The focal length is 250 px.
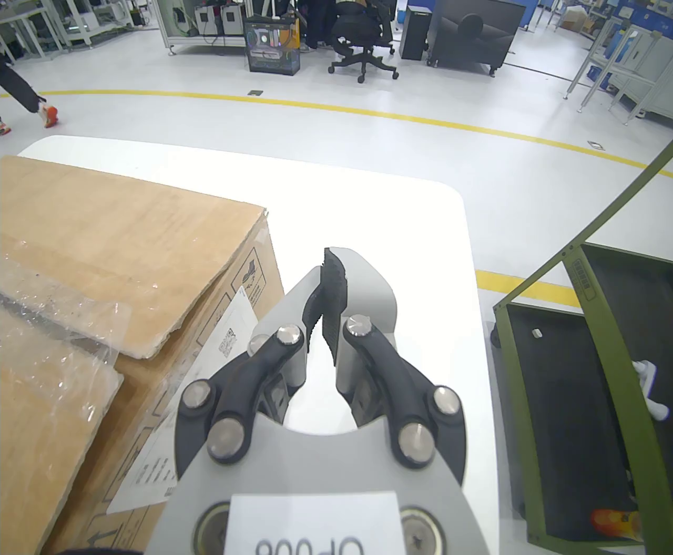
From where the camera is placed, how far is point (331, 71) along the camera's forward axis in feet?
7.708

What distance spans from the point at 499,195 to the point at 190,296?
1.723m

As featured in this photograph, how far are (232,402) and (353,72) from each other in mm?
3061

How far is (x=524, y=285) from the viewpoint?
76.6 cm

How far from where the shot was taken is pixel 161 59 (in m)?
2.518

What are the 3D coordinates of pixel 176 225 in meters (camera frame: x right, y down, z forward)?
(-0.104, -0.029, 0.169)

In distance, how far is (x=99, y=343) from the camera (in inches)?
4.46

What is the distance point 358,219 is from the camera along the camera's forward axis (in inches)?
16.17

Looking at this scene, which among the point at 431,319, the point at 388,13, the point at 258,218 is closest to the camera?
the point at 258,218

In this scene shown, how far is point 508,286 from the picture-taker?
1.059 meters

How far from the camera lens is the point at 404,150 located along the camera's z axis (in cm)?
164.7

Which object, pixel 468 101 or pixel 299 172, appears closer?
pixel 299 172

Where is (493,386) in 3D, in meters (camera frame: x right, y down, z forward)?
(0.573, 0.413, 0.847)

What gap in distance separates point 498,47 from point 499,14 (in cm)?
28.8

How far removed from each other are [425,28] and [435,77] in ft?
1.976

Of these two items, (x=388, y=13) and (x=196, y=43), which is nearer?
(x=388, y=13)

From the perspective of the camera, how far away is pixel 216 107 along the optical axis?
1.917 m

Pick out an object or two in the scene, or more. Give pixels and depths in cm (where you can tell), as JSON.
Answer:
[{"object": "green metal cart", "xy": [579, 367], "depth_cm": 75.9}, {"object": "white paper label", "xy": [210, 367]}]
